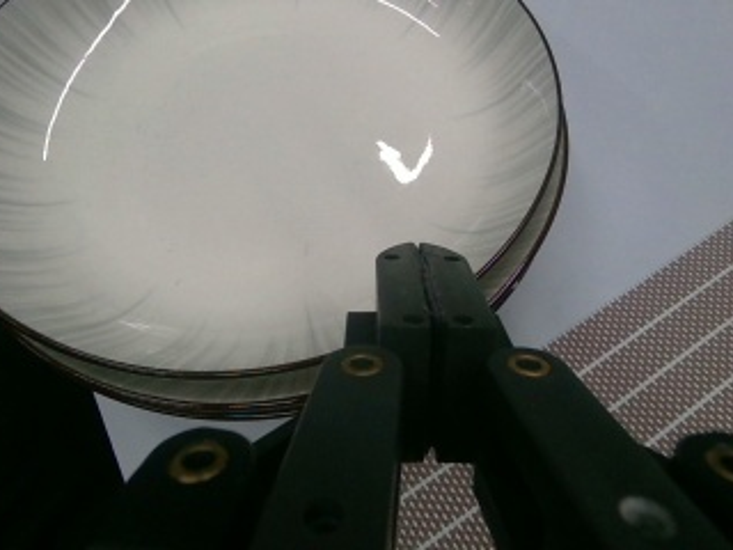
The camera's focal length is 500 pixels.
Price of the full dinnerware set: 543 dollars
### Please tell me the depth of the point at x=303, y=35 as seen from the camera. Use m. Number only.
0.199

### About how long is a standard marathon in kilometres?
About 42.2 kilometres

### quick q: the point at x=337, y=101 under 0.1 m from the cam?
no

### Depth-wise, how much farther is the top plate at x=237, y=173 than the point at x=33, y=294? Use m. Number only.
0.037

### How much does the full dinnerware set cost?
543 dollars

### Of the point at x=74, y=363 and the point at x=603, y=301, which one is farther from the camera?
point at x=603, y=301

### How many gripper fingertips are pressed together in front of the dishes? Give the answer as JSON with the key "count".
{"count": 2}

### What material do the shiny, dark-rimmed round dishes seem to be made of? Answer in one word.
Ceramic

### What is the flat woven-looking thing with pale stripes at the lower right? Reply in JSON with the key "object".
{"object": "placemat"}

